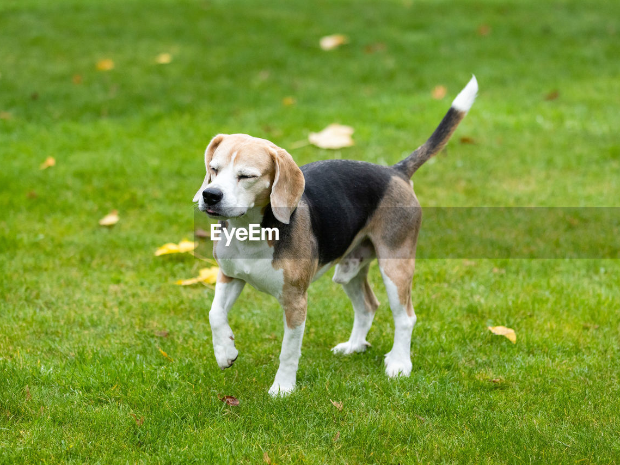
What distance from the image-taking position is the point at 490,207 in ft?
25.6

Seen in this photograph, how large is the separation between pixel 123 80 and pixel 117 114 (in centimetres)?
102

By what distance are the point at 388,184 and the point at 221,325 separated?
57.1 inches

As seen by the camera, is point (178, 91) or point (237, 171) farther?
point (178, 91)

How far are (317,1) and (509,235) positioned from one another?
8288 mm

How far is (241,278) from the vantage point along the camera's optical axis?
165 inches

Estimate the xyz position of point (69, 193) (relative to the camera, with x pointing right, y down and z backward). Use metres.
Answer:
(-2.65, -0.44, -7.70)

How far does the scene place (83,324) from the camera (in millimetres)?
5246

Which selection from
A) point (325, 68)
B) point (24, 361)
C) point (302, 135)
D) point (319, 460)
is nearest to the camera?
point (319, 460)

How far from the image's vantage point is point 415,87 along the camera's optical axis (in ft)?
36.1

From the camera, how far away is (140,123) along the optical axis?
9.53 meters

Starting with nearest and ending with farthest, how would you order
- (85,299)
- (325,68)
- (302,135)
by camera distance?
(85,299) < (302,135) < (325,68)

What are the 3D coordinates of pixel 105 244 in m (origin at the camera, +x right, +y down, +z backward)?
(-1.97, 0.12, -6.71)

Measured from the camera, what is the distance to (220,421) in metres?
3.96

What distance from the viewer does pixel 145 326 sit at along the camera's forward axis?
528cm

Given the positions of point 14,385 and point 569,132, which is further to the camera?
point 569,132

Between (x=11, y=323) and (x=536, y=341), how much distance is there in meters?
3.85

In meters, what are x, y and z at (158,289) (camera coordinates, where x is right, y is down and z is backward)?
(-1.29, 0.49, -5.97)

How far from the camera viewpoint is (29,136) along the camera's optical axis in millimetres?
9042

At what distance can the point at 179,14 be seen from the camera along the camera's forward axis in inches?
507

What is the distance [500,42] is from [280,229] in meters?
9.57

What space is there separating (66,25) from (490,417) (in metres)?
10.7

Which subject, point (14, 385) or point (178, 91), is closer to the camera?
point (14, 385)
